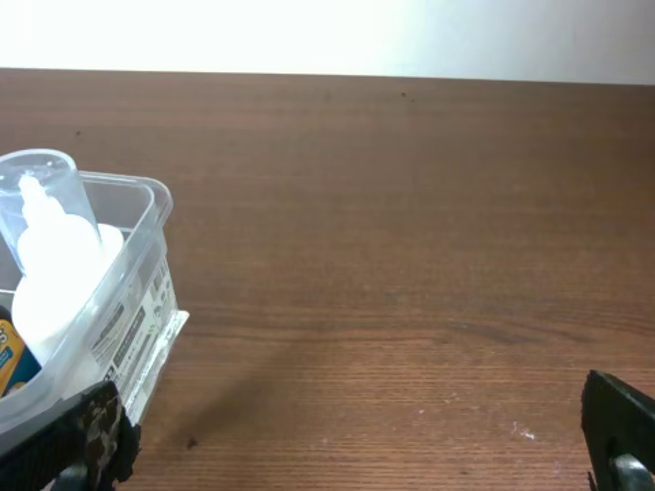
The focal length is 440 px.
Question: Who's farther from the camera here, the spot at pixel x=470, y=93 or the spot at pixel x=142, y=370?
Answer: the spot at pixel x=470, y=93

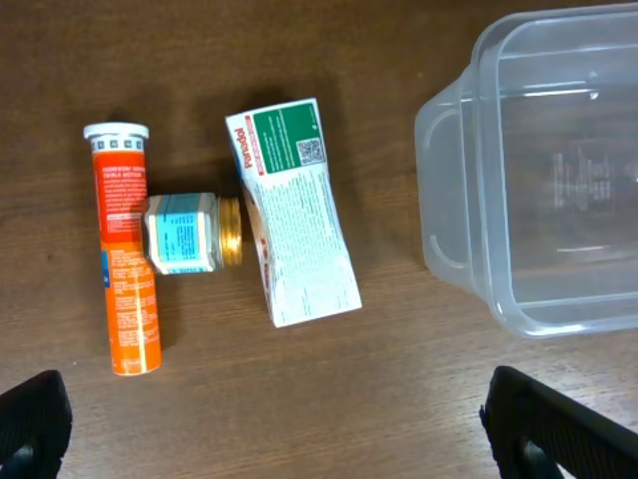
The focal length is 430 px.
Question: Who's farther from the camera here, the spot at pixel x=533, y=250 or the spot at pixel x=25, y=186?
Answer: the spot at pixel x=533, y=250

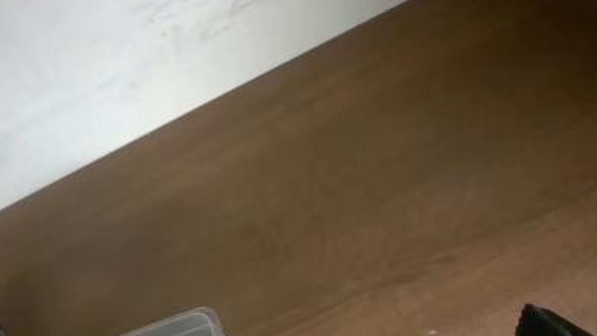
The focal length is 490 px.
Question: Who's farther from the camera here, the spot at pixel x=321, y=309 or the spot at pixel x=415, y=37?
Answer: the spot at pixel x=415, y=37

